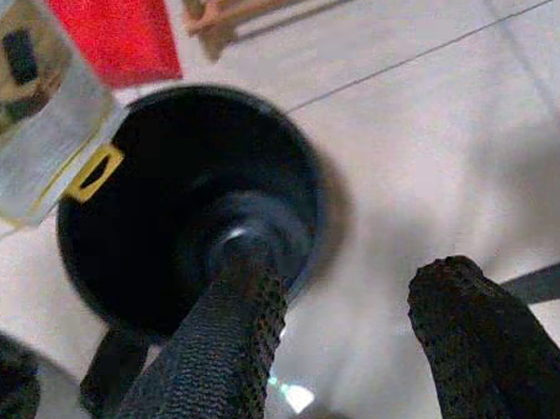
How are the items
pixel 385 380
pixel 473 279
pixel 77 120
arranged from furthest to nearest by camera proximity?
pixel 385 380 → pixel 77 120 → pixel 473 279

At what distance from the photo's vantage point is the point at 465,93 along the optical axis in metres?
0.696

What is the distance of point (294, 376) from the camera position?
63.6cm

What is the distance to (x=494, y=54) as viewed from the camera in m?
0.702

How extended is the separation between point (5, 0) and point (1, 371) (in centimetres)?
25.3

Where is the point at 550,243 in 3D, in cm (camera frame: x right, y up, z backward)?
(35.7, -4.5, -63.0)

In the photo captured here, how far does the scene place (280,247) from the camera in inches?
26.81

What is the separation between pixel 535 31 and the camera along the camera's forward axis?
70.1 cm

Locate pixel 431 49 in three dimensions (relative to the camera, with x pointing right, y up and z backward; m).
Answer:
(0.219, 0.231, -0.716)

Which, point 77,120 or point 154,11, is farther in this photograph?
point 154,11

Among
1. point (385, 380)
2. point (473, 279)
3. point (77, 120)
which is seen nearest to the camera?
point (473, 279)

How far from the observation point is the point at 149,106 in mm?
503

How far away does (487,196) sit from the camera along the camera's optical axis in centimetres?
65.7

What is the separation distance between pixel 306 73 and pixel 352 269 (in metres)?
0.296

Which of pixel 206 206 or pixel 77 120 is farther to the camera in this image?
pixel 206 206

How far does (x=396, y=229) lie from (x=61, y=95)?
458 mm

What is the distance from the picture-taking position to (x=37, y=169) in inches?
13.33

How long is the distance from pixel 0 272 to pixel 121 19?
0.415 m

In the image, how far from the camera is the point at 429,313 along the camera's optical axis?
0.088 metres

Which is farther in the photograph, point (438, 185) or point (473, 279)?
point (438, 185)

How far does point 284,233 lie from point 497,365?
0.620 m

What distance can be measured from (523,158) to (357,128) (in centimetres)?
23.3

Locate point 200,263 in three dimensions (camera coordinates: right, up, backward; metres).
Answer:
(-0.107, -0.074, -0.683)
